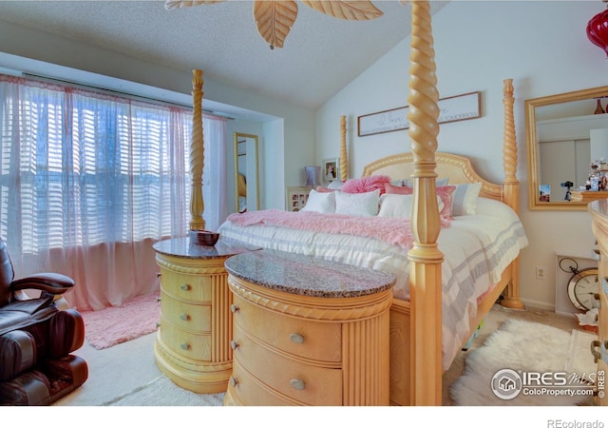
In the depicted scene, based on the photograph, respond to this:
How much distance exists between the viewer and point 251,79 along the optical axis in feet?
11.1

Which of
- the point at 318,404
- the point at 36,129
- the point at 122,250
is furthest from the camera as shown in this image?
the point at 122,250

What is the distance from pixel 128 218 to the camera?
9.94ft

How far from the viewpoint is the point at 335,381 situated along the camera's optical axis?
1025mm

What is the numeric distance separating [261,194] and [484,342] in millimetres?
3042

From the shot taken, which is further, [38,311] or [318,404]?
[38,311]

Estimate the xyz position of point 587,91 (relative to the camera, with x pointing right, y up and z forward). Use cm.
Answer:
(229, 99, 245)

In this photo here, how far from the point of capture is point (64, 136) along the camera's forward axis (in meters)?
2.65

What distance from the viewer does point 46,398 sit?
1.47 metres

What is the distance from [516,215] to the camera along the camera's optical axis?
8.75ft

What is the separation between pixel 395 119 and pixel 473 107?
811 mm

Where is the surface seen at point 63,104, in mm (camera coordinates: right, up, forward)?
(-2099, 956, 2643)

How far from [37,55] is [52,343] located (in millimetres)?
2030

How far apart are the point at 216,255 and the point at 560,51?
321cm

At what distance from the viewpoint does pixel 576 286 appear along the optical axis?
249cm

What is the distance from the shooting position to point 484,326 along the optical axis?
2.32 meters

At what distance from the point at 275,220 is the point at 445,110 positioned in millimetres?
2331

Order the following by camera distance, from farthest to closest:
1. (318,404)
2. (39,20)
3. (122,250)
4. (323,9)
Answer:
1. (122,250)
2. (39,20)
3. (323,9)
4. (318,404)

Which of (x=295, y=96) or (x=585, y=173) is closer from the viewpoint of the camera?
(x=585, y=173)

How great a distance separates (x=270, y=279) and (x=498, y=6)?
3388 mm

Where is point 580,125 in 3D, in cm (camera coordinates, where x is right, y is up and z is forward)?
(230, 74, 251)

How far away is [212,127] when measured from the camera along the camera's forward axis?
3.63 m

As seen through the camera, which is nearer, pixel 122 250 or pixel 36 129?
pixel 36 129
